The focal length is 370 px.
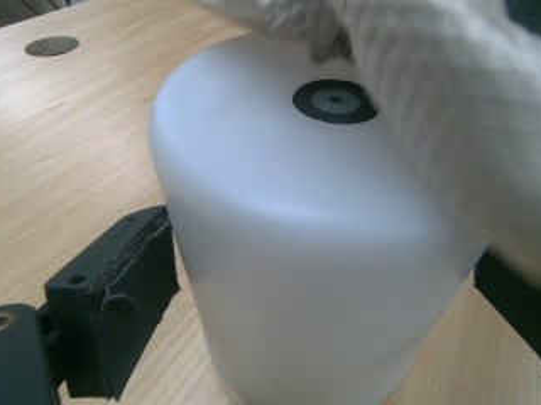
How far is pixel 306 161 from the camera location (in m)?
0.063

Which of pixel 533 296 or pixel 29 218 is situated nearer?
pixel 533 296

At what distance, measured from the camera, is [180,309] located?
0.579 ft

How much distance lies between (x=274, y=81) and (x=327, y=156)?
25mm

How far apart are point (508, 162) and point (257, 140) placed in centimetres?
3.9

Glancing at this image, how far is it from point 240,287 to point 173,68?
321mm

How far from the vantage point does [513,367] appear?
0.508ft

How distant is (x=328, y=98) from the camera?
0.075m

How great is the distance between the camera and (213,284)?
77mm

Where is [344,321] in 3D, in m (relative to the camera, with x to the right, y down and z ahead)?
(0.014, 0.023, 0.070)

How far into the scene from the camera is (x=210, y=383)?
153 millimetres

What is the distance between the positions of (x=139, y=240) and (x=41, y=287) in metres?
0.141

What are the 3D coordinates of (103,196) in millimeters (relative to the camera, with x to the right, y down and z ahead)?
(-102, -4, 229)

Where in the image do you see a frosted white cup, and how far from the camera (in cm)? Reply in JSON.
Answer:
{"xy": [308, 253], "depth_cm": 5.7}

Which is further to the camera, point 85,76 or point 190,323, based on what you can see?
point 85,76

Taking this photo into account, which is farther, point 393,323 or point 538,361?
point 538,361

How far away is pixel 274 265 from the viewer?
6.1 cm

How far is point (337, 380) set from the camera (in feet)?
0.299
